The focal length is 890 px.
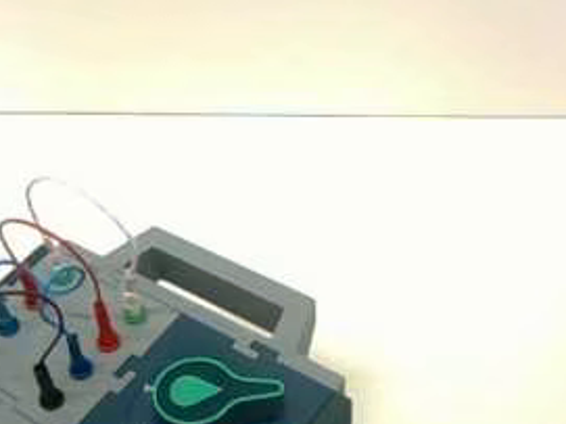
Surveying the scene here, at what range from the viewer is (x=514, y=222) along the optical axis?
0.653m

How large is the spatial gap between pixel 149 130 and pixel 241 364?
340 millimetres

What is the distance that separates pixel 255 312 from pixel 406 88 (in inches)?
11.78

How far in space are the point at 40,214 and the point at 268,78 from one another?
0.708 feet

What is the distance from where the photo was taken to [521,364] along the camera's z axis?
22.00 inches

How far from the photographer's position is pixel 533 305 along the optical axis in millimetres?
595

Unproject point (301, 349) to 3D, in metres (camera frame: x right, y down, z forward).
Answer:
(0.010, 0.076, 0.482)

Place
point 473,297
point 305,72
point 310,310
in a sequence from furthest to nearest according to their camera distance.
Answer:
point 305,72 > point 473,297 > point 310,310

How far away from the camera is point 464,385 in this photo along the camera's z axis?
1.805 feet

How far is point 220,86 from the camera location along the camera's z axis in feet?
2.477

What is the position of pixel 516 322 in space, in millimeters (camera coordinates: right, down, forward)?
(150, 73, 585)

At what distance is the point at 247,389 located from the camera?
438 mm

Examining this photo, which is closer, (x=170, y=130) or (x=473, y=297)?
(x=473, y=297)

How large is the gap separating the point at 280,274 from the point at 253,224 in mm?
56

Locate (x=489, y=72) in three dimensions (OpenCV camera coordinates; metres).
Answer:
(0.158, -0.106, 0.724)

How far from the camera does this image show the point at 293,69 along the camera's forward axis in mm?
738

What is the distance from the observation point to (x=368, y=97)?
750mm

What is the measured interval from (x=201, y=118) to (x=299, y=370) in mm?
356

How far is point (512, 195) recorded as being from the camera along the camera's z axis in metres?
0.676

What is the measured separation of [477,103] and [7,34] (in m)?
0.388

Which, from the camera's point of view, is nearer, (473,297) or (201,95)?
(473,297)

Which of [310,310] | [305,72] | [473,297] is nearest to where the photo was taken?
[310,310]
